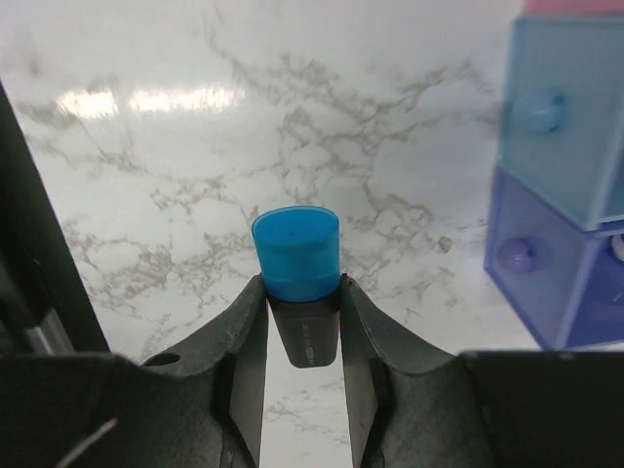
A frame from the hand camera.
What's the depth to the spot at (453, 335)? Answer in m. 0.281 meters
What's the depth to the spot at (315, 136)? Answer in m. 0.200 meters
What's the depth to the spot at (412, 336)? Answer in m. 0.090 meters
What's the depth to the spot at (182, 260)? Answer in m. 0.234 meters
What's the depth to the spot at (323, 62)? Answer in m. 0.182 meters
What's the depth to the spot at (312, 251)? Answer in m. 0.119 meters
